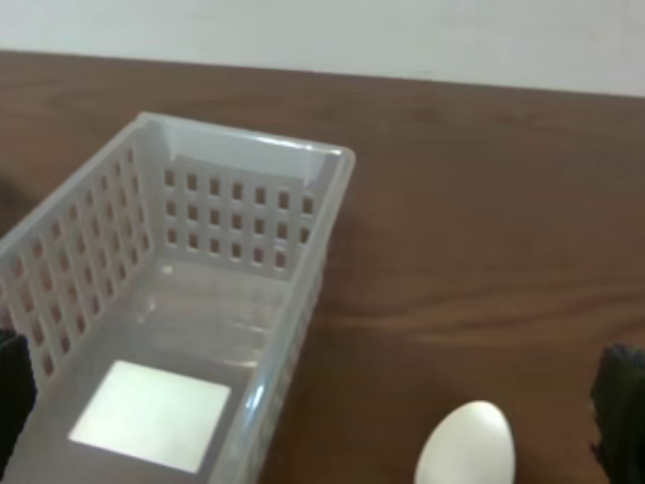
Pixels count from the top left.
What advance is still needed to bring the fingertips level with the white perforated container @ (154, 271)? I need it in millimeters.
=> 225 mm
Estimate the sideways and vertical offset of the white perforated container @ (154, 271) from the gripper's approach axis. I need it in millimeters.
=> left by 92 mm / down by 135 mm
